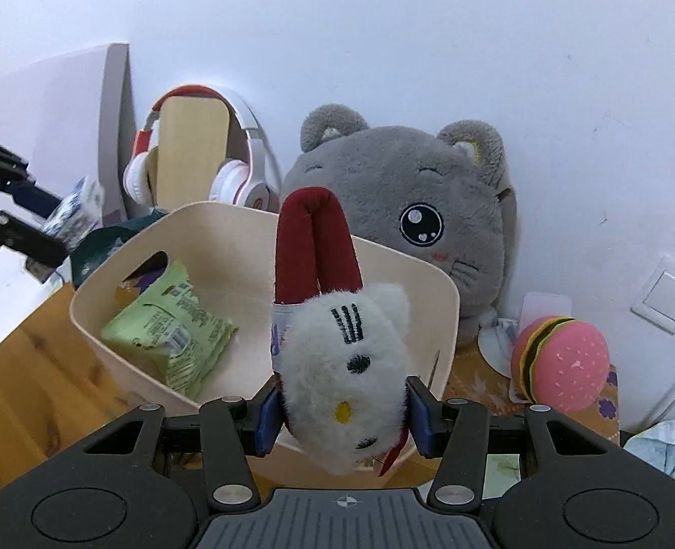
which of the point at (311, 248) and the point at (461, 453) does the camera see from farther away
the point at (311, 248)

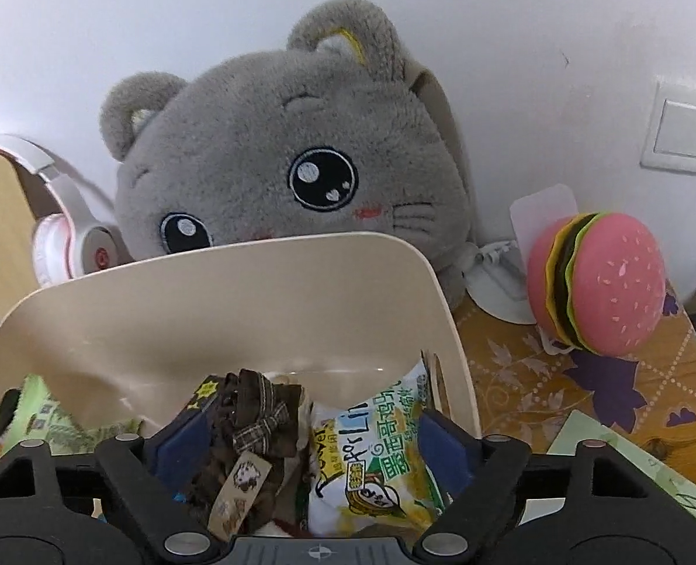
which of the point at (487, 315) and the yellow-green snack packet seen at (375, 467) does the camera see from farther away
the point at (487, 315)

